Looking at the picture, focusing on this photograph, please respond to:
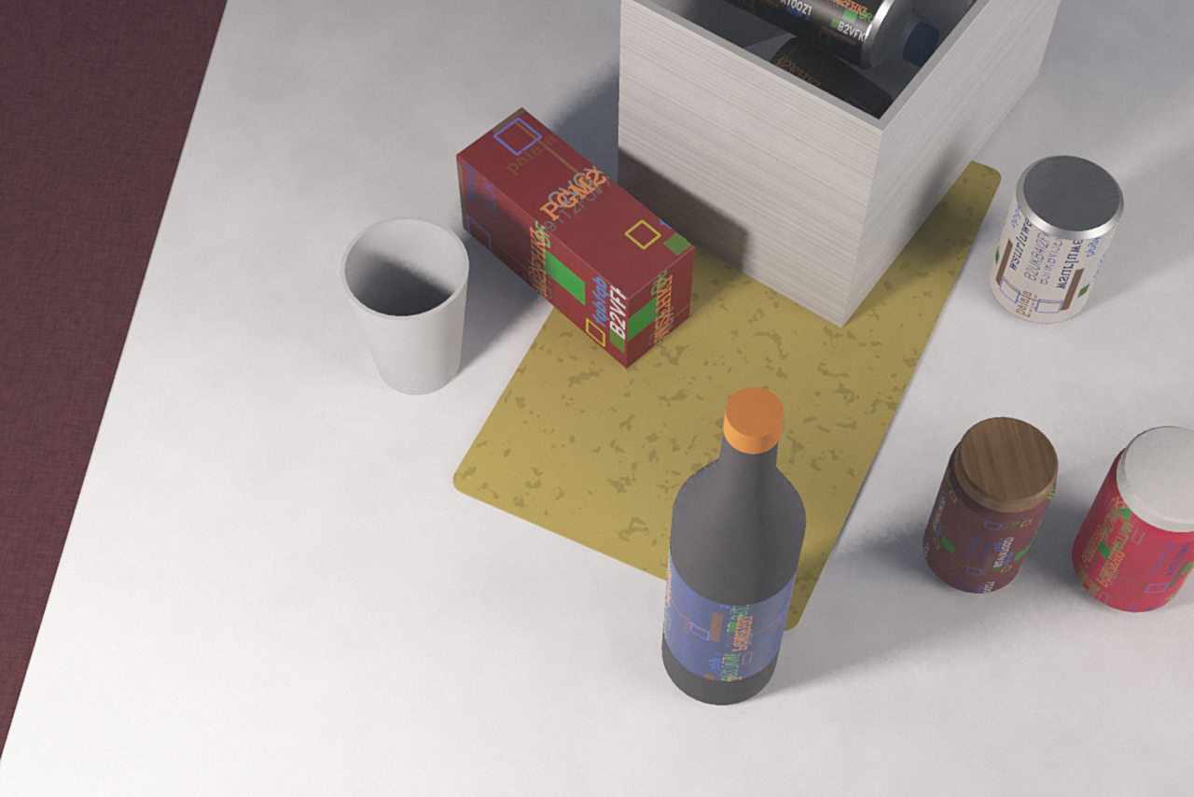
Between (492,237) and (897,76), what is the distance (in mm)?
328

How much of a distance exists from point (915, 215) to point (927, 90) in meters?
0.17

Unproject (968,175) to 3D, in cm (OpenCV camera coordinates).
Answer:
(28.6, -17.1, 138.8)

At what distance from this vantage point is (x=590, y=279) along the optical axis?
1246mm

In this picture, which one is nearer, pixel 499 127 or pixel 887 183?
pixel 887 183

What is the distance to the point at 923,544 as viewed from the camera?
1215mm

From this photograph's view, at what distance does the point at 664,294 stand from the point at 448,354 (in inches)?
6.15

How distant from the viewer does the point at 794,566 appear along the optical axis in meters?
1.03

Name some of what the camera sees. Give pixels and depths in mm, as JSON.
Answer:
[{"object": "cup", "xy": [408, 286], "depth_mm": 1277}, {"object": "jar", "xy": [990, 504], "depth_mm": 1103}]

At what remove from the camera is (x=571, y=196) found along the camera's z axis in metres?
1.26

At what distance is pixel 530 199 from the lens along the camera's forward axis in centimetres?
126.4

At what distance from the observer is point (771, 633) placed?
1.09m

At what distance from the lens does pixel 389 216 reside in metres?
1.37

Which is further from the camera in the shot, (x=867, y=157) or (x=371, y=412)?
(x=371, y=412)

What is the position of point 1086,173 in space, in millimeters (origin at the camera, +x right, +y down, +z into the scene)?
(340, -157, 1252)

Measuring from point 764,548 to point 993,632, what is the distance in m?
0.27

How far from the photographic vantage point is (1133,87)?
143.9cm

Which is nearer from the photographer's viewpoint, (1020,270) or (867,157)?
(867,157)
